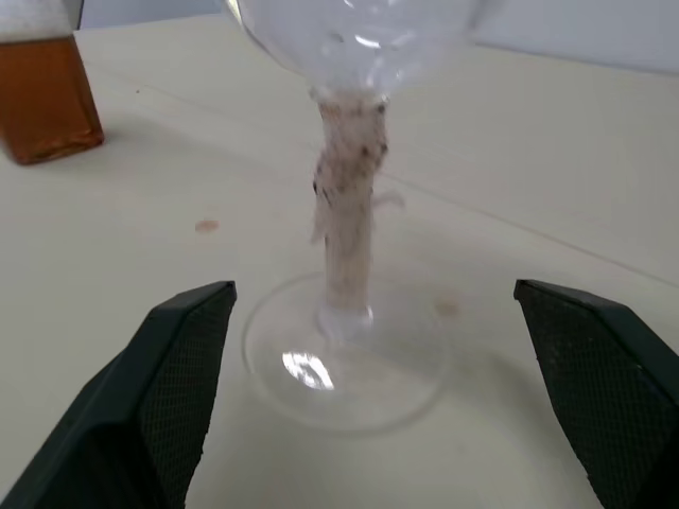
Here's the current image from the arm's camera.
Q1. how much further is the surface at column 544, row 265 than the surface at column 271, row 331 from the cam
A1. 0.035 m.

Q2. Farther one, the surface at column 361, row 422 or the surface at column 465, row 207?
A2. The surface at column 465, row 207.

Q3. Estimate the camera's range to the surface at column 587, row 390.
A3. 0.075 m.

